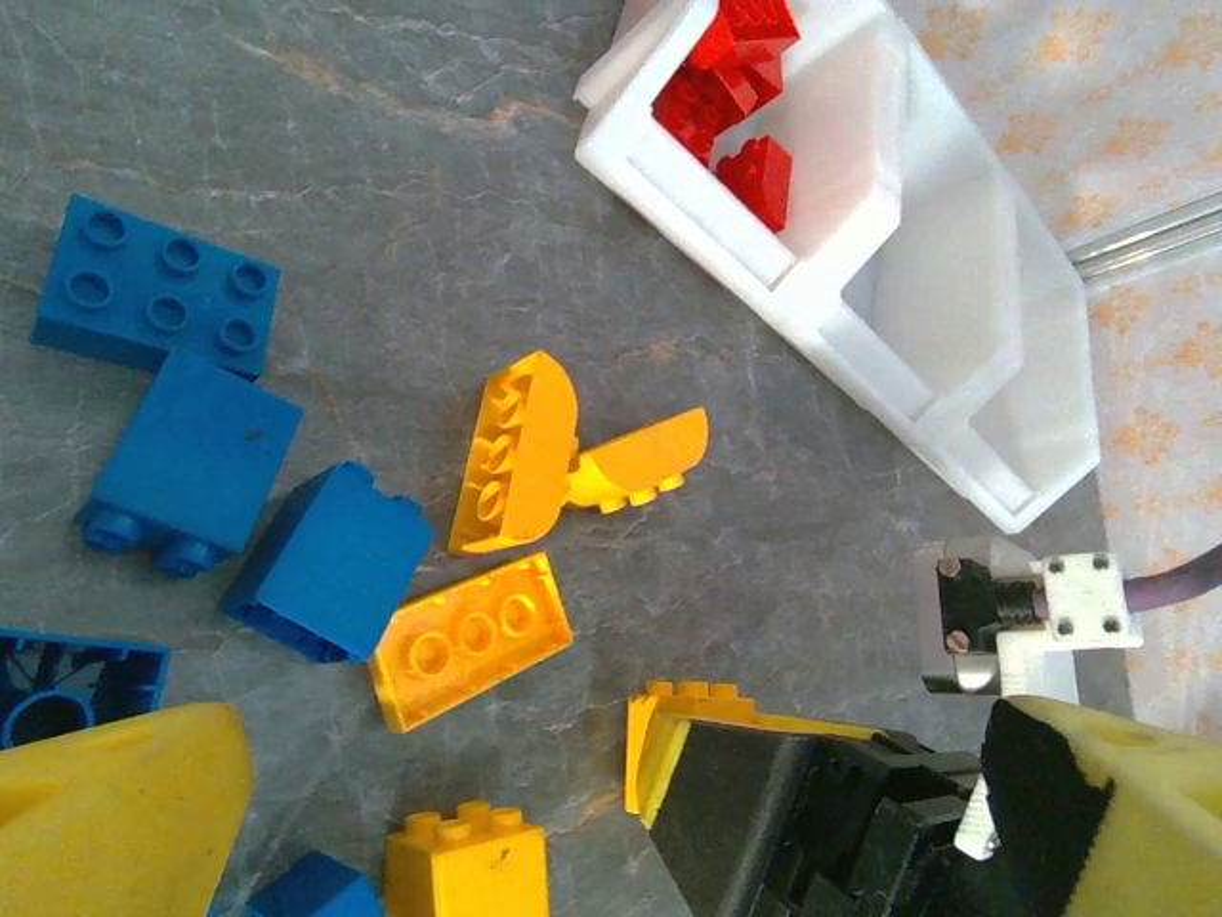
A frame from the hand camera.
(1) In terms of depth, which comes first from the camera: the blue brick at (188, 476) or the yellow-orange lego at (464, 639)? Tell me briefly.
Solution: It's the blue brick.
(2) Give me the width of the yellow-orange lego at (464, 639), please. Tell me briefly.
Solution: I'd say 3.2cm.
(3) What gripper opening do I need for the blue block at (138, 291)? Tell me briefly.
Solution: Best guess: 3.4cm.
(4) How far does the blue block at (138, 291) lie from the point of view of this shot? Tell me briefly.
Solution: About 17.6cm.
